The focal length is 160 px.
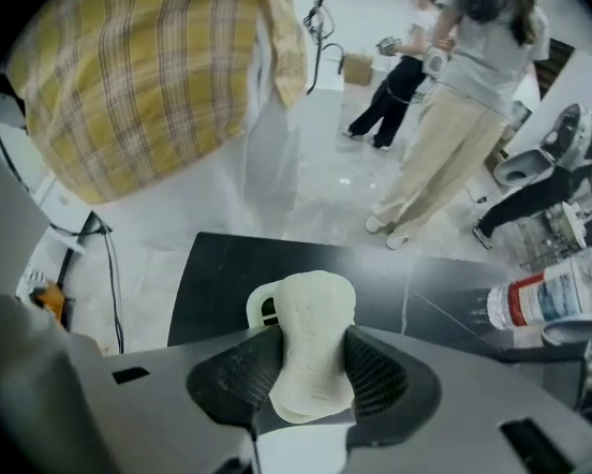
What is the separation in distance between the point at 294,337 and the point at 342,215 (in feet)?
3.647

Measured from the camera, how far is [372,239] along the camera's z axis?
3.386 feet

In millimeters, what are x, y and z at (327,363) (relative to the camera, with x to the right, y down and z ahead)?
(18, 76, 81)

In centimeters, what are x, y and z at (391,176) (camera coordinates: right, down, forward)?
(85.8, -56.5, 128.3)

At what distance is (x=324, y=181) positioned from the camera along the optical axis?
127.2cm

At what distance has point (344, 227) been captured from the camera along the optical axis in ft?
3.547

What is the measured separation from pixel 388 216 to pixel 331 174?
620 mm

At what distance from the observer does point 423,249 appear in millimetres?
1000

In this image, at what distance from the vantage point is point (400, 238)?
96.6 cm

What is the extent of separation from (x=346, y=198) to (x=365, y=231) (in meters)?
0.295

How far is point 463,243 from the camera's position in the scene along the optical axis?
0.991 m

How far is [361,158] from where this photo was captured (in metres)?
1.390

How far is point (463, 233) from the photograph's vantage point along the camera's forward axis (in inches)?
40.56

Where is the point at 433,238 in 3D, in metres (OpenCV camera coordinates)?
(1.096, -0.001, 1.033)

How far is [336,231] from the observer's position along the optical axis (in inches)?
42.24

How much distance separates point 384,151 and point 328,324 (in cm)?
186.8

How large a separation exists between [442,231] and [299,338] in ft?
5.136
